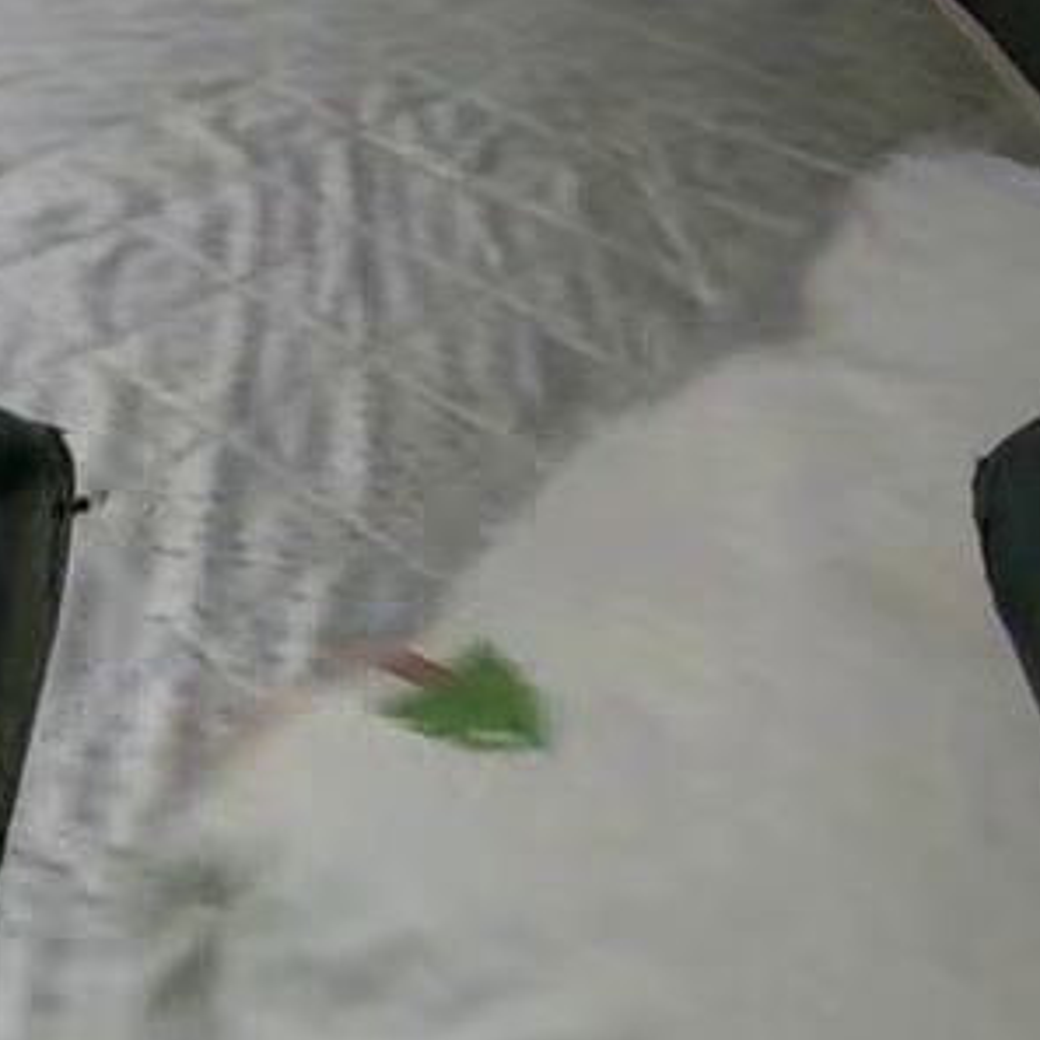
Q: What does the small green scrap at (467, 705) measure across?
[A] 2.5 cm [B] 1.5 cm [C] 4.2 cm [D] 7.0 cm
A: C
